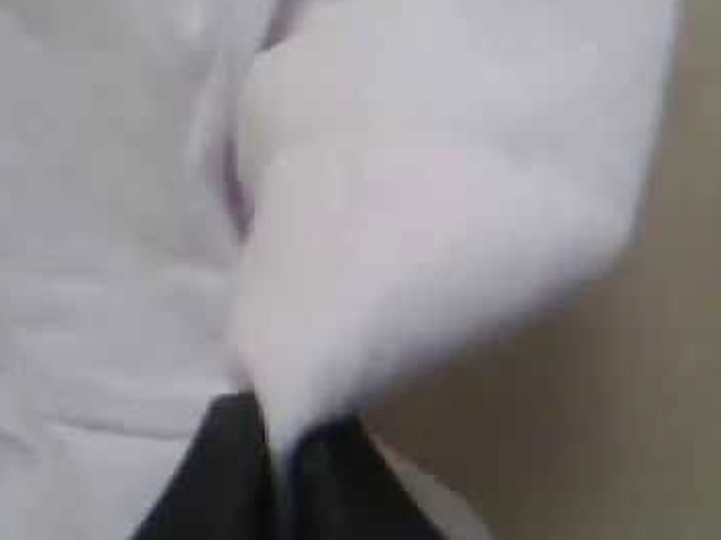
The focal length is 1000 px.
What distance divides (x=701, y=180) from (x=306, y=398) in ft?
0.33

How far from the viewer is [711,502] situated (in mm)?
209

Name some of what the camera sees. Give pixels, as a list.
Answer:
- T-shirt [477, 127]

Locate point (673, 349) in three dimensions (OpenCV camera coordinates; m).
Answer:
(0.058, 0.015, 0.198)

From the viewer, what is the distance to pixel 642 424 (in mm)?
208

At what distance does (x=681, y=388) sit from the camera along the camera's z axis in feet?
0.66

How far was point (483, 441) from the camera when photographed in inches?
8.85

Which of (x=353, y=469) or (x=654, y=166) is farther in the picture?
(x=654, y=166)

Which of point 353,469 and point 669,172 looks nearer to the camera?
point 353,469

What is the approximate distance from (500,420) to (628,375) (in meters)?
0.03

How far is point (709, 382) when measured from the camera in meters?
0.20

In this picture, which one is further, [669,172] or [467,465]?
[467,465]

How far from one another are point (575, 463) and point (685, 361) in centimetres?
3.5

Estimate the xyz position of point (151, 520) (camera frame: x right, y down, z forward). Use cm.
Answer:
(-1.8, 2.2, 8.8)

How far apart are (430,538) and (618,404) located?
13.0 centimetres

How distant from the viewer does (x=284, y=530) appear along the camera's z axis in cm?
11.2

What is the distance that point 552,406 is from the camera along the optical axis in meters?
0.21

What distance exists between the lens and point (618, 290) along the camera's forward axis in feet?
0.64
